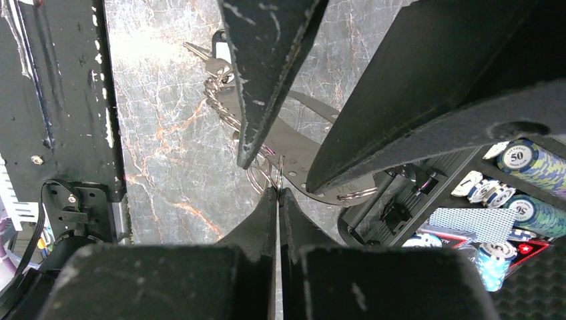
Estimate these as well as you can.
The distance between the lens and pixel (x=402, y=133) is 7 cm.
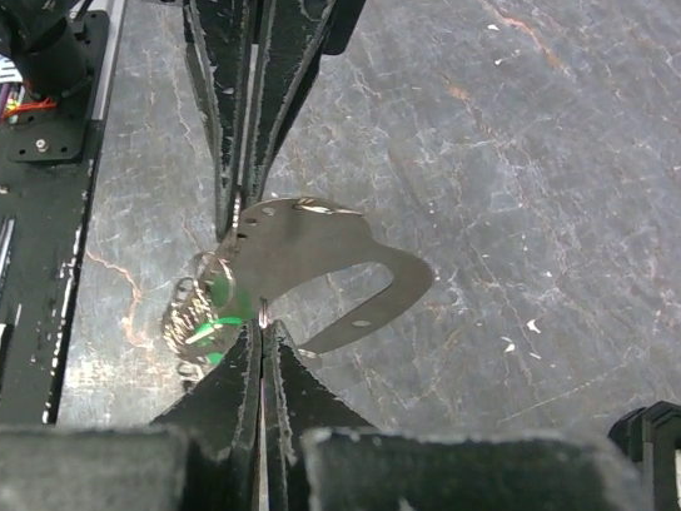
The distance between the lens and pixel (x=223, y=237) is 18 cm.
